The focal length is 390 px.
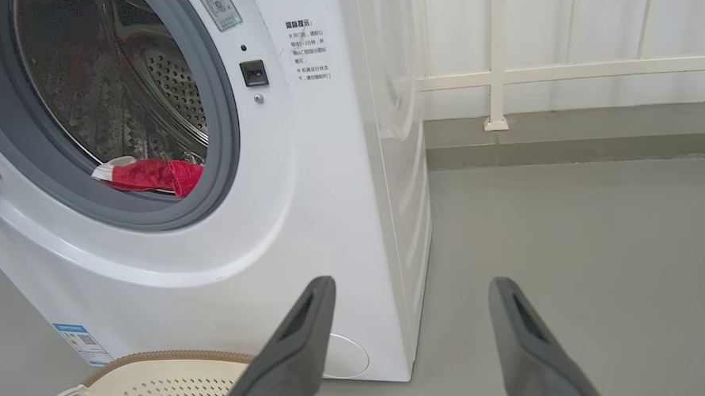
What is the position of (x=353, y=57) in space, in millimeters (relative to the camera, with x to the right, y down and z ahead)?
(2, -119, 357)

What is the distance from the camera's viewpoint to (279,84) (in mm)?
395

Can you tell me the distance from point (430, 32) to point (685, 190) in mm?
849

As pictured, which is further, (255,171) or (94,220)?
(94,220)

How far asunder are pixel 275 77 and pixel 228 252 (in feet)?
0.784

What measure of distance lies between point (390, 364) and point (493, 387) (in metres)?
0.167

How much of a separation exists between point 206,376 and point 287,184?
1.079ft

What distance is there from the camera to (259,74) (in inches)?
15.57

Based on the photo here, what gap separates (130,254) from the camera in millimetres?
568

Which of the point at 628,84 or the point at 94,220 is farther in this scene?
the point at 628,84

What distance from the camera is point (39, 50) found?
597 millimetres

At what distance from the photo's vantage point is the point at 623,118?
116.5cm

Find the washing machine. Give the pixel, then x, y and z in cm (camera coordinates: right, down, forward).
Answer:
(337,179), at (-1.5, -1.9, 40.8)

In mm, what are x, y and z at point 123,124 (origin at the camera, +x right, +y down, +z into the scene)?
(-421, -132, 795)

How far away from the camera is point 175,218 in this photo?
1.685ft

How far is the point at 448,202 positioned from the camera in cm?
106.7

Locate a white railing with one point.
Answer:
[645, 60]

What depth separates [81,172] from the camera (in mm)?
574

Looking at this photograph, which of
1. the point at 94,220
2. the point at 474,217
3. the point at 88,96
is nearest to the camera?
the point at 94,220
